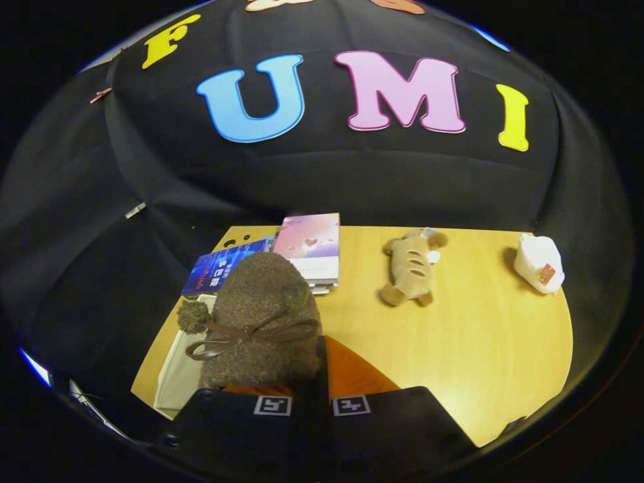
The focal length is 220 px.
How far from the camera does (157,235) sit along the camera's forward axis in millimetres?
799

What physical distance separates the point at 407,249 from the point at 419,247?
0.117ft

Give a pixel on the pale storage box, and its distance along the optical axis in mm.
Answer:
(175, 376), 221 mm

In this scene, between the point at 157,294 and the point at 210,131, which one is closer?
the point at 210,131

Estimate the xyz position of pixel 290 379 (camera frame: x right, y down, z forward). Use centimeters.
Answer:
(-1.5, 7.7, 8.7)

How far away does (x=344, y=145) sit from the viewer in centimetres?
58.4

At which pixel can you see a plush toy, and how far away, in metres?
[410, 268], 0.450 metres

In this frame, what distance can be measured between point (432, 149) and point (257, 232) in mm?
674

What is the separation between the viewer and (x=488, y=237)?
569mm

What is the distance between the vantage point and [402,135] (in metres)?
0.54

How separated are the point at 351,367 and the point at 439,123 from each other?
0.69 meters

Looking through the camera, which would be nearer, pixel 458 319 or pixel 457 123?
pixel 458 319

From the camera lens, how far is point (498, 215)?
25.71 inches

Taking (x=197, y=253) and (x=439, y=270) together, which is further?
(x=197, y=253)

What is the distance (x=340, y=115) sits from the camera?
516 millimetres

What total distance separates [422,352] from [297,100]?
2.500ft

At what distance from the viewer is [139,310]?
25.93 inches

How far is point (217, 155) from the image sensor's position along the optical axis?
2.103 feet

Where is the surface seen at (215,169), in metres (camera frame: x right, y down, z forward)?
(-0.376, -0.300, 0.683)

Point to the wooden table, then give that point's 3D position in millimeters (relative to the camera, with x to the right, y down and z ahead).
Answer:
(484, 349), at (339, 249, 307)

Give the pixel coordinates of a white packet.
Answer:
[539,263]

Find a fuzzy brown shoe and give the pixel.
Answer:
(262,322)
